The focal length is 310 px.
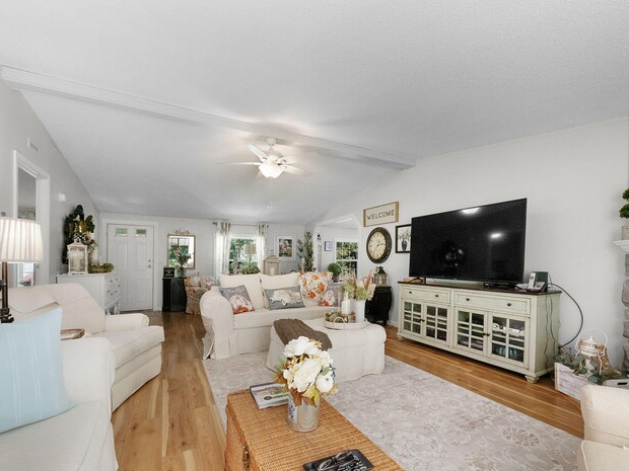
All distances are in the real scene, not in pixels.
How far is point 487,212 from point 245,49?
3036 millimetres

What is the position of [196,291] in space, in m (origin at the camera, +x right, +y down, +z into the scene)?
(-2.31, 1.09, 5.92)

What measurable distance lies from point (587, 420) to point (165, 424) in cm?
244

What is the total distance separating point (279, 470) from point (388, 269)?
15.0 feet

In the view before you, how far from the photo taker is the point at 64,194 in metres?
4.08

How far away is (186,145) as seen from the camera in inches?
160

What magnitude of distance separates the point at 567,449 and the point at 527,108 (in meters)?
2.73

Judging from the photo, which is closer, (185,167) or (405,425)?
(405,425)

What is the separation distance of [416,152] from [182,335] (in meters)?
4.36

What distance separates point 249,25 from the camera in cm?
191

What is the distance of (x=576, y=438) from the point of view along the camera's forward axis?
2.05 meters

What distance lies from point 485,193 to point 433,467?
329cm

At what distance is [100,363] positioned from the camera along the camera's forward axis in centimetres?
156

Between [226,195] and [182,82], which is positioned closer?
[182,82]

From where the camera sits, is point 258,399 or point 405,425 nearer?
point 258,399

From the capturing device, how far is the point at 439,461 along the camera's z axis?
1807 mm

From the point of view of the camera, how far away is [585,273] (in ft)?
10.2

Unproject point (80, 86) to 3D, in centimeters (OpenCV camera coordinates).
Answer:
(-207, -132, 269)

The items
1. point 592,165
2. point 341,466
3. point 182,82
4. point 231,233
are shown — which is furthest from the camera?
point 231,233

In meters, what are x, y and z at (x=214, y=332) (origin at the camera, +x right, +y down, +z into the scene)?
(-1.15, 1.12, 3.48)

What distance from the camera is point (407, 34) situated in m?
1.96

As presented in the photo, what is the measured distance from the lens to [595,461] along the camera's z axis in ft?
3.78

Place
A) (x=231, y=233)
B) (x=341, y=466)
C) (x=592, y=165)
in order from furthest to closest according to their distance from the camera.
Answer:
(x=231, y=233)
(x=592, y=165)
(x=341, y=466)
